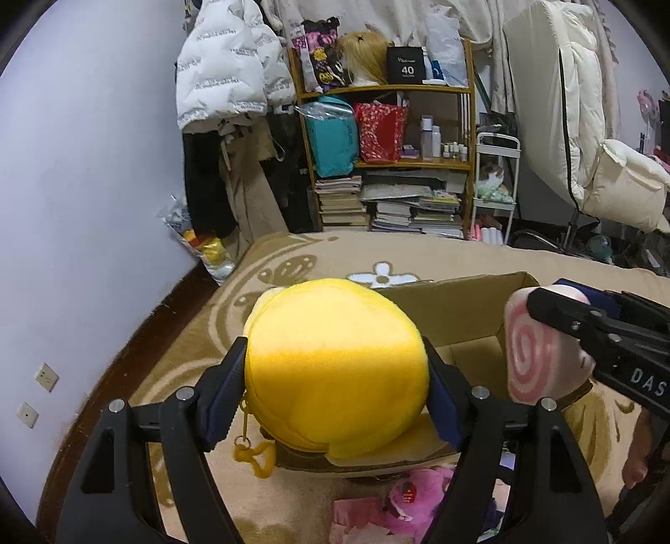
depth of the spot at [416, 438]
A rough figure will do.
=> 9 cm.
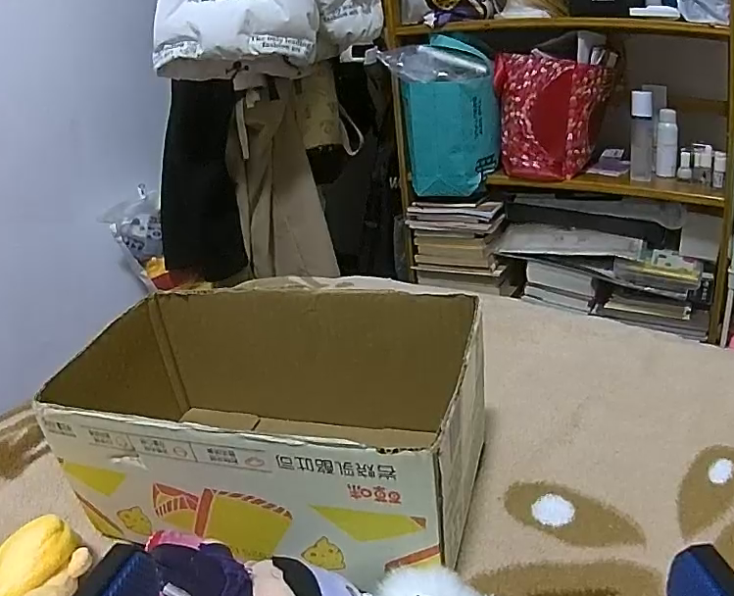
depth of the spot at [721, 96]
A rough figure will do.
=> 109 cm.
